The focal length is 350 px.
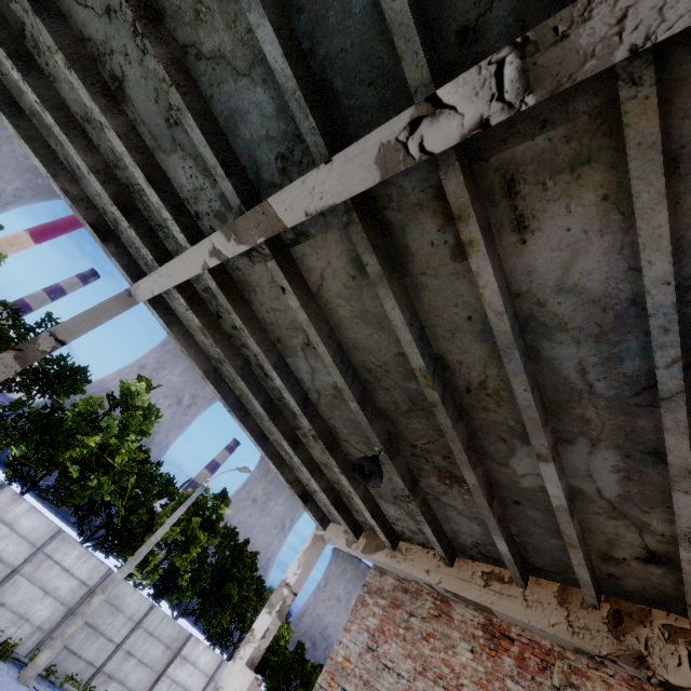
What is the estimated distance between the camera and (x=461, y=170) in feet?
8.71

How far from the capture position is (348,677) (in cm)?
651

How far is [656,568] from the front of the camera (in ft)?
14.7

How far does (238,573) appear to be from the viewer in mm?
23469

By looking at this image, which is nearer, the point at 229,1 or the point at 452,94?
the point at 452,94

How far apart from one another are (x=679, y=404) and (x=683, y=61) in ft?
8.06

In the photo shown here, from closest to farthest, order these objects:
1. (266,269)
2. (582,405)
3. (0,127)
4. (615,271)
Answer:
1. (615,271)
2. (582,405)
3. (266,269)
4. (0,127)

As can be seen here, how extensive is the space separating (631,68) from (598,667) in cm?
748

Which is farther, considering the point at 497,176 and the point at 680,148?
the point at 497,176

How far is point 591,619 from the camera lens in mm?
5086

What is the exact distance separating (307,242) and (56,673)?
71.3ft

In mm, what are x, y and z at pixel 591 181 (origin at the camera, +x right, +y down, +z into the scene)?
(1811, -1206, 2547)

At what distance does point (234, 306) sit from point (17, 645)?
19050mm

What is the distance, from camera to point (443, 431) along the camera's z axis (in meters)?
4.43

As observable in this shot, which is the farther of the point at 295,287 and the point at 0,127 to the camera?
the point at 0,127

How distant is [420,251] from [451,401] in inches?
76.9

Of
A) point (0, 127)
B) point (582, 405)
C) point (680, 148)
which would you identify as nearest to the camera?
point (680, 148)

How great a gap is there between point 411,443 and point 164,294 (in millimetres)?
4997

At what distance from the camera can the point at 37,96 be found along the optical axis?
172 inches

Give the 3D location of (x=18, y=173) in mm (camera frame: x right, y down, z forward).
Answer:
(-64045, -33769, 67750)

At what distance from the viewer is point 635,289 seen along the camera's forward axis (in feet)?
9.22

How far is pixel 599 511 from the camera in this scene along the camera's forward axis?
14.3 feet

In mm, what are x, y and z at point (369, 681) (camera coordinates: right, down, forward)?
(443, 6137, 6305)
